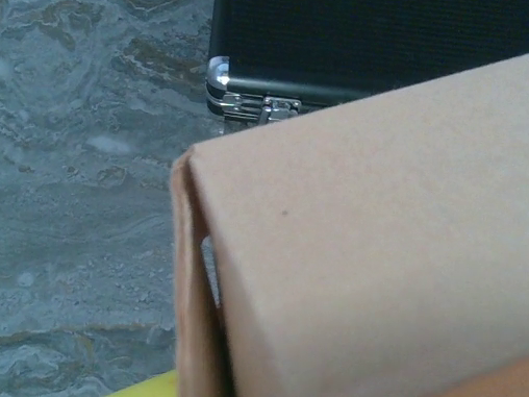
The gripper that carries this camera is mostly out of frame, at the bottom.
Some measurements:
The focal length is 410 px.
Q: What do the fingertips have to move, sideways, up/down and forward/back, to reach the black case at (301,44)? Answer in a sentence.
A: In gripper coordinates, the offset from the fingertips to the black case is 1 in right, 3 in up and 9 in forward.
